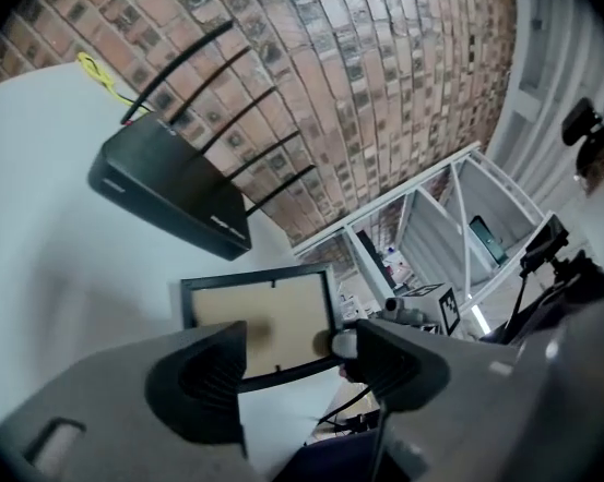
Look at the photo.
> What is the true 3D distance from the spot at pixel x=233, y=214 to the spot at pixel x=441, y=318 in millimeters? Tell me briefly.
Roughly 344mm in a straight line.
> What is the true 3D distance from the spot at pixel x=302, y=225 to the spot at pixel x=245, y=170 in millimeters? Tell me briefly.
Roughly 373mm in a straight line.
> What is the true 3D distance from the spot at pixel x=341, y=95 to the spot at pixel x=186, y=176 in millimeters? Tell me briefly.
Roughly 440mm in a straight line.
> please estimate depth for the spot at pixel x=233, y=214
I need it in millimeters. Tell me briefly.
Maybe 280mm.
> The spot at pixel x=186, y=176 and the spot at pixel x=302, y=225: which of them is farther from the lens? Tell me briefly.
The spot at pixel x=302, y=225 is further.
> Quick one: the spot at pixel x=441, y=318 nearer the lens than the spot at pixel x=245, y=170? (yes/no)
yes
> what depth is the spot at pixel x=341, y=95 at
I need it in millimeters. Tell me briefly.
Close to 359mm.
